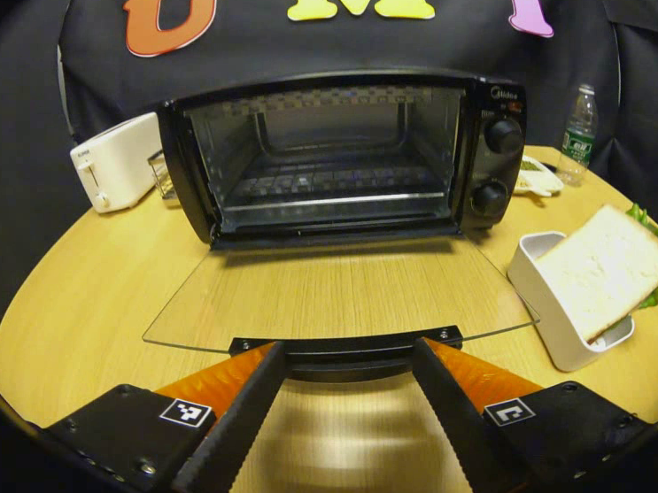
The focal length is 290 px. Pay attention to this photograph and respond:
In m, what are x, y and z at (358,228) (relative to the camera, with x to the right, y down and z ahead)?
(0.028, -0.019, 0.268)

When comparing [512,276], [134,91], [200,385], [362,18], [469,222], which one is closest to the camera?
[200,385]

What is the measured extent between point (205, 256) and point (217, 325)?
106 mm

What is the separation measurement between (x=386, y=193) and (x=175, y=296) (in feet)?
0.826

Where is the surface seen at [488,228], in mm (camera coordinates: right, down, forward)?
(174, -20, 274)

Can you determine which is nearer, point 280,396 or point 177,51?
point 280,396

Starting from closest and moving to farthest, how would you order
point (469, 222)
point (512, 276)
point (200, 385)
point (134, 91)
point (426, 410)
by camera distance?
point (200, 385) < point (426, 410) < point (512, 276) < point (469, 222) < point (134, 91)

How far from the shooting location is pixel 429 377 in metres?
0.115

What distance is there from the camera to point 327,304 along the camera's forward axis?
23.2cm

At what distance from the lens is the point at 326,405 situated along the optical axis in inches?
6.41

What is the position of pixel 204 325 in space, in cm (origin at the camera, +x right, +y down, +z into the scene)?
(-11.0, 8.0, 22.3)

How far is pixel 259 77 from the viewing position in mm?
467

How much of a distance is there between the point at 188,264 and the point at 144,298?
0.225 feet

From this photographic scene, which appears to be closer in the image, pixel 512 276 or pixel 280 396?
pixel 280 396

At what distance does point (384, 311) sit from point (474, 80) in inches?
8.82

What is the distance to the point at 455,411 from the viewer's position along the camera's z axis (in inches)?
3.15

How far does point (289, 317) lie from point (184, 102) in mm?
220

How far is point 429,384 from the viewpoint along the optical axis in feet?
0.372

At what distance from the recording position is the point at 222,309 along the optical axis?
0.237m

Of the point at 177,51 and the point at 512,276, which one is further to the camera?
the point at 177,51

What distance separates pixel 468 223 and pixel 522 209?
5.06 inches

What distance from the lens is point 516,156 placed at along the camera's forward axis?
0.646ft

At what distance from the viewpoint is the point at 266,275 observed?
266 millimetres
